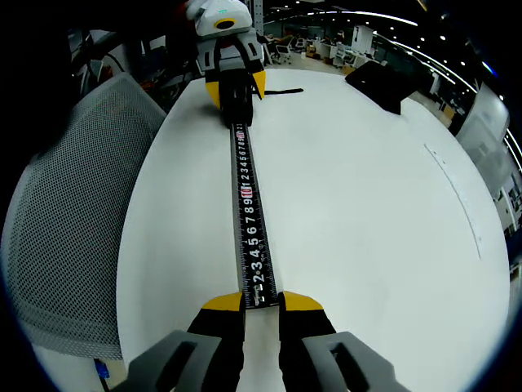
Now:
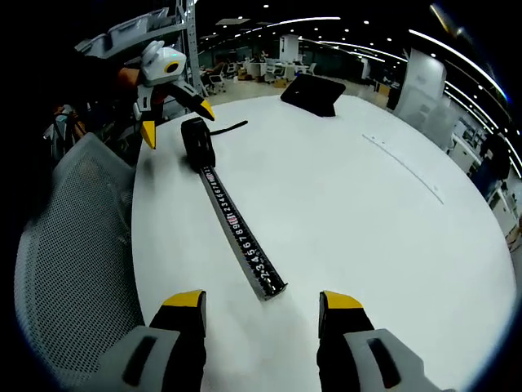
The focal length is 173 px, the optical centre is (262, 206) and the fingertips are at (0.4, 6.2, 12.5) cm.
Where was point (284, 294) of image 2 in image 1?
[274, 308]
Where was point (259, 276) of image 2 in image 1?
[251, 278]
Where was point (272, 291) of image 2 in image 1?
[257, 303]
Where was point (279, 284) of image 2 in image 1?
[270, 297]
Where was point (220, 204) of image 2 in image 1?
[239, 169]
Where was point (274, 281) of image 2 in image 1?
[267, 290]
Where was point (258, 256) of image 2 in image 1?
[260, 251]
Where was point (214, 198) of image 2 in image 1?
[235, 161]
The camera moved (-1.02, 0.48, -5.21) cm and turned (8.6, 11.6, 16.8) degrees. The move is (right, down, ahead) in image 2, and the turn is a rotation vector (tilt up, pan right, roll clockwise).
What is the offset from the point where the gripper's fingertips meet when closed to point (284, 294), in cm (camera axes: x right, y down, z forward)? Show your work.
Match in image 1: (274, 308)
Lens distortion: significant, but it mostly cancels in the depth
With the camera's turn undone = (274, 308) rotated by (-8.6, -11.6, -16.8) degrees = (275, 341)
Parallax in y = 341 − 294 = 47 px
Pixels from centre = 341 − 206 = 135 px
Depth = (focal length × move down − pixels from centre × move ahead) / parallax = (173 × 0.48 − 135 × (-5.21)) / 47 = (83.04 − (-703.35)) / 47 = 786.39 / 47 = 16.7 cm
Right of the camera ≈ 2.3 cm
Down from the camera ≈ 9.3 cm
From the fingertips = (right, down, depth) − fingertips = (2.3, 9.3, 16.7) − (0.4, 6.2, 12.5) = (1.9, 3.1, 4.2) cm
Would the fingertips close on that exact spot? no
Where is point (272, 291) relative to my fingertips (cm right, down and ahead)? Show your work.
Match in image 1: (257, 303)
Lens distortion: significant, but it mostly cancels in the depth
With the camera's turn undone = (257, 303) rotated by (-8.6, -11.6, -16.8) degrees = (255, 344)
Parallax in y = 344 − 291 = 53 px
Pixels from centre = 344 − 206 = 138 px
Depth = (focal length × move down − pixels from centre × move ahead) / parallax = (173 × 0.48 − 138 × (-5.21)) / 53 = (83.04 − (-718.98)) / 53 = 802.02 / 53 = 15.1 cm
Right of the camera ≈ 0.9 cm
Down from the camera ≈ 8.1 cm
From the fingertips = (right, down, depth) − fingertips = (0.9, 8.1, 15.1) − (0.4, 6.2, 12.5) = (0.5, 1.9, 2.6) cm
Would the fingertips close on that exact spot? no
